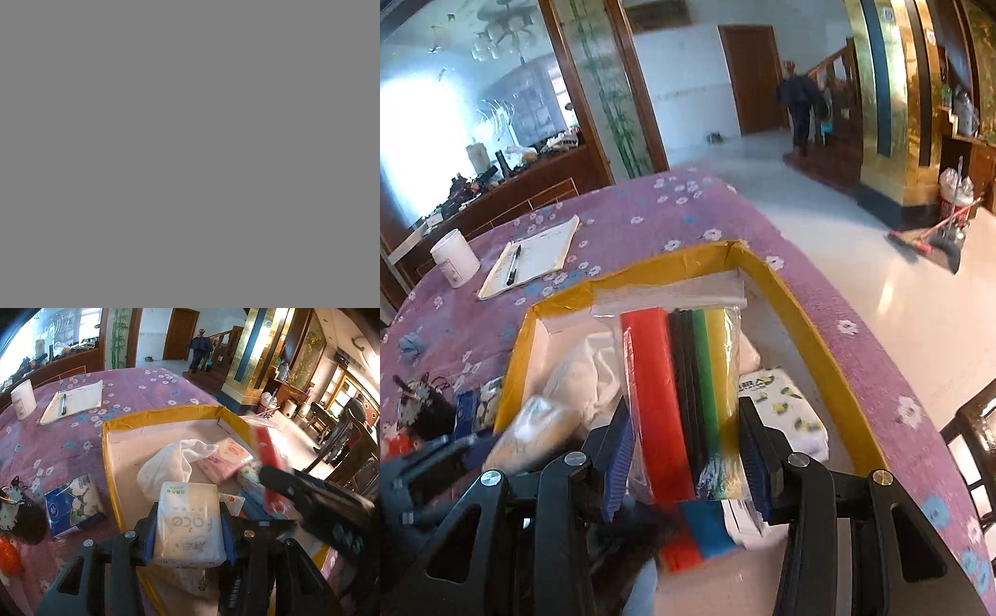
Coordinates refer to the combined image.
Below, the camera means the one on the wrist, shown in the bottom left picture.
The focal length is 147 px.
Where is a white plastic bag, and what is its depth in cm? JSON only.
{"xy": [166, 464], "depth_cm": 15.1}
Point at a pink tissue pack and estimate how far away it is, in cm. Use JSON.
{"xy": [225, 459], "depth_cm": 19.2}
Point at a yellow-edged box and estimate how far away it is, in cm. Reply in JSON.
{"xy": [166, 416], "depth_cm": 22.9}
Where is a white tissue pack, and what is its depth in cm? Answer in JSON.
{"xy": [189, 521], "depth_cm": 9.6}
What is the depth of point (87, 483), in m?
0.133
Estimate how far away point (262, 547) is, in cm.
6.4
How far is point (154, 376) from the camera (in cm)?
44.2
